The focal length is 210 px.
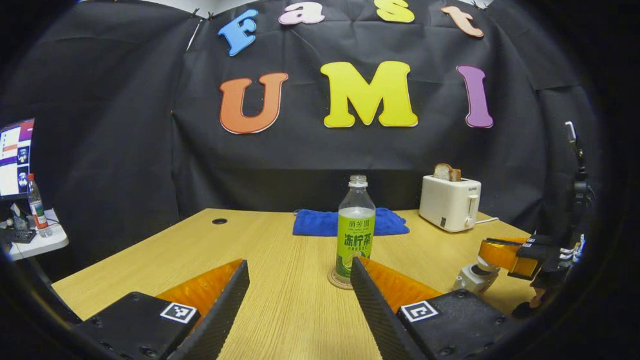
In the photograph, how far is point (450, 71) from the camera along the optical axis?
22.29 inches

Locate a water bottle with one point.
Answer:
[355,232]

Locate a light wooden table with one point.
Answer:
[273,328]

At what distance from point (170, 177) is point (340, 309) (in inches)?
31.10

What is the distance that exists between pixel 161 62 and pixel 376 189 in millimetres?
1093

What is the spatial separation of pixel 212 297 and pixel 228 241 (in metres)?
0.395

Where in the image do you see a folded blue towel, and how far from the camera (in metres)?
(318, 223), 0.556 metres

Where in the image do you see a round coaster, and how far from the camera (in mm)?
(337, 279), 308 mm

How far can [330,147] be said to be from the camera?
663 millimetres

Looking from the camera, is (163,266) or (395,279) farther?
(163,266)

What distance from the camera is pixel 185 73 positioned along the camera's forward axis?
668 mm

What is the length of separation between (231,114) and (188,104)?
0.228 metres

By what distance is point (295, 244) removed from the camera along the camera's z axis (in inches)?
17.64

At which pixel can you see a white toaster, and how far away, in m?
[450, 202], 0.452 m

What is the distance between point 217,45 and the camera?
0.684m

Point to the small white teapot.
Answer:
[474,277]

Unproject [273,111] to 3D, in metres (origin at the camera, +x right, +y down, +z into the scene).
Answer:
(-0.159, -0.277, 0.668)

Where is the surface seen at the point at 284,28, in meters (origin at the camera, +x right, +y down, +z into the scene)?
(-0.132, -0.761, 0.646)

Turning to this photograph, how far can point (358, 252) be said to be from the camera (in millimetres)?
289

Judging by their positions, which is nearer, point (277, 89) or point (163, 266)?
point (163, 266)

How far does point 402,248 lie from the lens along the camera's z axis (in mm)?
413

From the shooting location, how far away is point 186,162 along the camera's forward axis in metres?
0.691

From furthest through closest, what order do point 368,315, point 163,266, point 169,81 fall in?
point 169,81 → point 163,266 → point 368,315
